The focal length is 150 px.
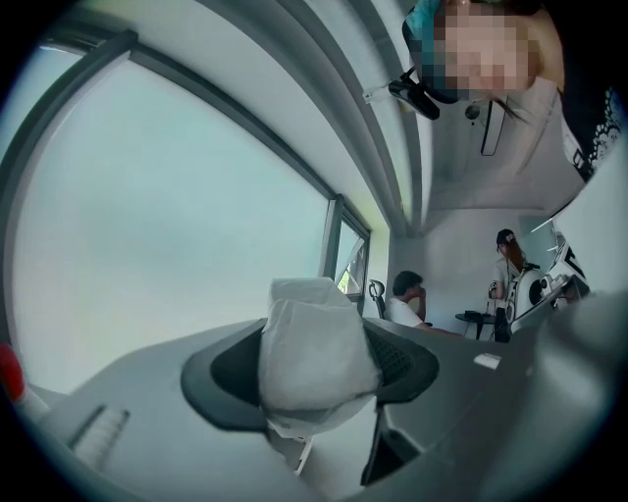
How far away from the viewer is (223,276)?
567 millimetres

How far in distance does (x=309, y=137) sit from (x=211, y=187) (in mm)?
553

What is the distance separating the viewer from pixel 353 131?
819 mm

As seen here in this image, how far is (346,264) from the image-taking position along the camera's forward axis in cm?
187.0

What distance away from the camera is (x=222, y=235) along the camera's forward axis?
56.6 centimetres

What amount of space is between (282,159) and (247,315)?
89.8cm

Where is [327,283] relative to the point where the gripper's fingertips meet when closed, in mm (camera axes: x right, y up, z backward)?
(4, 25, -6)

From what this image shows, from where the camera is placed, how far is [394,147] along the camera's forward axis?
0.817m

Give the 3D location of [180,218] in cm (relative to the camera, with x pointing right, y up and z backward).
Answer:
(-48.2, 11.1, -42.7)

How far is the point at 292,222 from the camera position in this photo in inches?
35.76

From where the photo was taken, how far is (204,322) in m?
0.487

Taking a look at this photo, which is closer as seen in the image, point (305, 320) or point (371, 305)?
point (305, 320)

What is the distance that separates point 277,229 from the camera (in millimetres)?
811

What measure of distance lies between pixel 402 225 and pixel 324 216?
149.1 cm

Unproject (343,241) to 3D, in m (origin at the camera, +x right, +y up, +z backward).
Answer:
(0.358, 0.081, -1.683)

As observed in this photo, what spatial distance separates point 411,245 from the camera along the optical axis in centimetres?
229.4

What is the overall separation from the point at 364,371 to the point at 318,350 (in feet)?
0.107

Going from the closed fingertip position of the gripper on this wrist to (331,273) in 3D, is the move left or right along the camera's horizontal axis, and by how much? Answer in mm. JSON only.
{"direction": "right", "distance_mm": 128}

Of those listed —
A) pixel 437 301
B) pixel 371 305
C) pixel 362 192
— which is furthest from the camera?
pixel 437 301

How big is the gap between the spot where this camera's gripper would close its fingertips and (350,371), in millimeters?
45

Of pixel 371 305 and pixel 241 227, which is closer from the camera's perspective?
pixel 241 227

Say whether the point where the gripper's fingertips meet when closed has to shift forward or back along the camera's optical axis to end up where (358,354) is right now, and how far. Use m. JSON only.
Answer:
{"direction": "back", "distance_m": 0.029}

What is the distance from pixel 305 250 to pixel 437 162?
288.0 cm

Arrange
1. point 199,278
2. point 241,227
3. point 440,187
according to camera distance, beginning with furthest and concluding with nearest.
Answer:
point 440,187, point 241,227, point 199,278

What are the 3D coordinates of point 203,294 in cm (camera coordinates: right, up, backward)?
(-43.2, -18.2, -49.6)

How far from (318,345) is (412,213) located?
2.001 m
